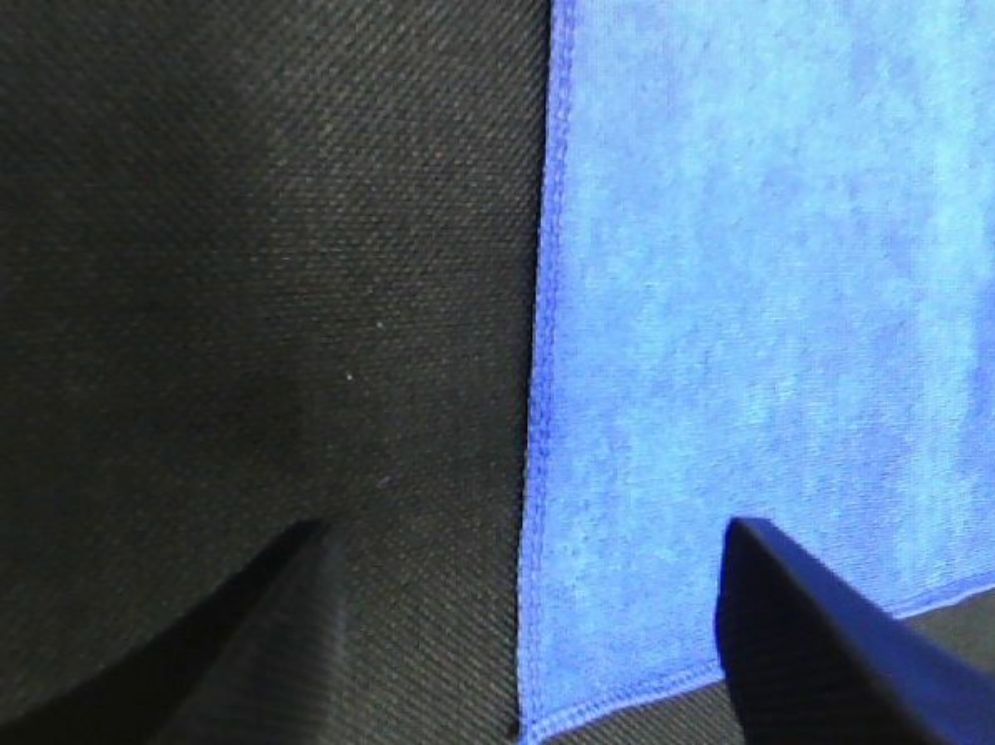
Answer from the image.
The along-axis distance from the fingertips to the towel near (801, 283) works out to 10.7 centimetres.
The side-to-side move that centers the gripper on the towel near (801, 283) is 7.3 centimetres right.
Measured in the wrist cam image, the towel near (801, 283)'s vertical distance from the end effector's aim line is 1.5 centimetres up.
